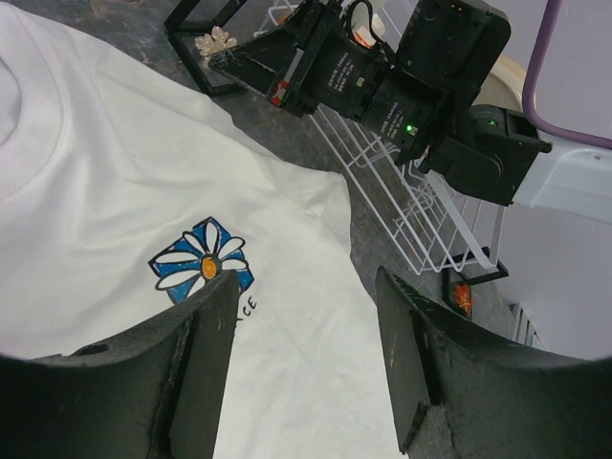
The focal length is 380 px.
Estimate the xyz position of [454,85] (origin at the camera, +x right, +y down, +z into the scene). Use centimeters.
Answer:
(10.7, -10.9, 27.9)

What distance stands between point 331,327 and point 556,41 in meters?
0.588

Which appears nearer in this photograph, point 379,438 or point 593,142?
point 593,142

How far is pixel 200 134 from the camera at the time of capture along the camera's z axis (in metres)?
0.314

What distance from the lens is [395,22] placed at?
0.699 meters

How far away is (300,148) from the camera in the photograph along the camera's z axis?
1.481 ft

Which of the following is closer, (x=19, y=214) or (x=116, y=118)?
(x=19, y=214)

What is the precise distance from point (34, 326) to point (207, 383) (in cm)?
16.3

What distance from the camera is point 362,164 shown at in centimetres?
53.1

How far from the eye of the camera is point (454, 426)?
70 mm

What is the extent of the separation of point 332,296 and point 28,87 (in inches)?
11.88

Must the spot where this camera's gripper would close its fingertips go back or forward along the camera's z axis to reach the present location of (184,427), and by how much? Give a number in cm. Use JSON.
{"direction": "back", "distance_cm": 6.4}

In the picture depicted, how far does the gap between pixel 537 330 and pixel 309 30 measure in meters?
0.784

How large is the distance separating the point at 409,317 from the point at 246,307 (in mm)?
229

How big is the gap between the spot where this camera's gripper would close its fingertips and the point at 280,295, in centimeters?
19.9

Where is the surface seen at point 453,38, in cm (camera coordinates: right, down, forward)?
(9.9, -13.5, 25.9)

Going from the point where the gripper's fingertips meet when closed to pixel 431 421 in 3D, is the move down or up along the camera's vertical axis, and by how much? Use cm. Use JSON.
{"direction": "down", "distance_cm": 2.4}

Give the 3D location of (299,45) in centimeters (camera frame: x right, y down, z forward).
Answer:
(-1.0, -15.2, 30.6)

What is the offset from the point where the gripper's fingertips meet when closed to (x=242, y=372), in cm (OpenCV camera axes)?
(-5.2, 9.0, 13.8)

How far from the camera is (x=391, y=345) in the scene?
0.123 m

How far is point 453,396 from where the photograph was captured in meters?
0.071

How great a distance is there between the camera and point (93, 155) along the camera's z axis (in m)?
0.259

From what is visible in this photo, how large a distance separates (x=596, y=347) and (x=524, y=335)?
146 mm

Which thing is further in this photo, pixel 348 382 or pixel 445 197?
pixel 445 197

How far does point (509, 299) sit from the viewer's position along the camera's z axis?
0.782 meters

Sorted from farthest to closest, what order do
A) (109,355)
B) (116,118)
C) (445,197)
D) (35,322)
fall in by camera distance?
(445,197)
(116,118)
(35,322)
(109,355)

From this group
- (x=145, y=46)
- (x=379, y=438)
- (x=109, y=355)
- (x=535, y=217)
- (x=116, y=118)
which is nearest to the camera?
(x=109, y=355)
